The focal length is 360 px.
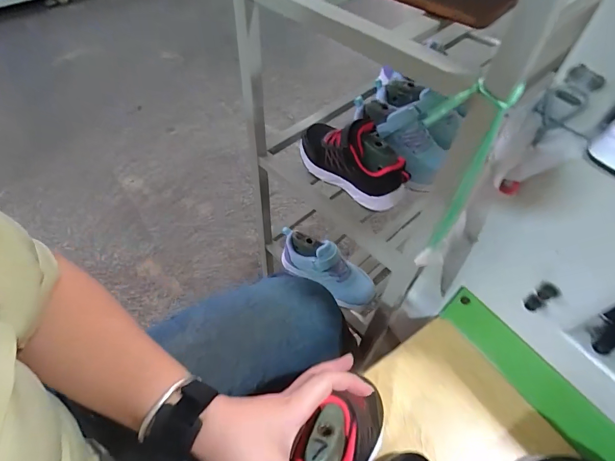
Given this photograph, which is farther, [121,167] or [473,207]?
[121,167]

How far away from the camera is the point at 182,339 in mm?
425

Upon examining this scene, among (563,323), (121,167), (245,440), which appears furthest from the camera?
(121,167)

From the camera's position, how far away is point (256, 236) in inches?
57.47

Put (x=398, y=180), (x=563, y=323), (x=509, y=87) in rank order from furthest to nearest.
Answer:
(x=398, y=180) → (x=563, y=323) → (x=509, y=87)

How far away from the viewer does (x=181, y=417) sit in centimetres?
28.0

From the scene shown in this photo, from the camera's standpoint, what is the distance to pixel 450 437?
16.84 inches

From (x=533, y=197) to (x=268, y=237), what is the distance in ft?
1.680

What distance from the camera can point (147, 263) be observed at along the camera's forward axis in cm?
137.6

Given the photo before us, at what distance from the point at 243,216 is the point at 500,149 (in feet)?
4.278

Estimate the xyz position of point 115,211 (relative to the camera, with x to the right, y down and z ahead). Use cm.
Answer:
(-85.0, -8.2, 154.5)

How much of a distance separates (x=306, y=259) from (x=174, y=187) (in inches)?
46.49

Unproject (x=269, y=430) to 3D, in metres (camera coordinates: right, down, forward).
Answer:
(-0.032, 0.159, 0.287)

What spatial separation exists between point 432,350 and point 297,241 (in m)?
0.289

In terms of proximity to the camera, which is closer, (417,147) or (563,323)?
(563,323)

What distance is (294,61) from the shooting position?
41.9 centimetres

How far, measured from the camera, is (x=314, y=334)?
438mm

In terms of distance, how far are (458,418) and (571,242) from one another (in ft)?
0.808

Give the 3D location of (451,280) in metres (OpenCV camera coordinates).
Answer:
(0.175, 0.061, 0.456)

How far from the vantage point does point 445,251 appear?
1.440ft

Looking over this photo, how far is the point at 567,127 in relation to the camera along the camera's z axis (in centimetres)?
27.4

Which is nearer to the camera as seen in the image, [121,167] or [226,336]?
[226,336]

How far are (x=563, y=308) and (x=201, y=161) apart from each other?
1.658 meters
